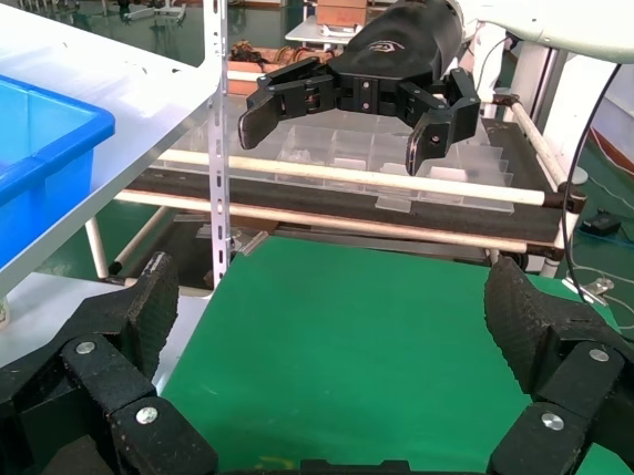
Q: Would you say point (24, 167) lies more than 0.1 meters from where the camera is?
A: Yep
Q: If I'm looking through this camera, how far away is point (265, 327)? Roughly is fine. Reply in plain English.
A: Depth: 0.67 meters.
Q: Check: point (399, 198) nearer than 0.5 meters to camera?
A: Nope
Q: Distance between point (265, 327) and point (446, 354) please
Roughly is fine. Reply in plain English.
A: roughly 0.25 meters
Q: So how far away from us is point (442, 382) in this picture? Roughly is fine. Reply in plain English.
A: Somewhere near 0.61 meters.
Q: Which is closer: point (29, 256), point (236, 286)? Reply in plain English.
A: That would be point (29, 256).
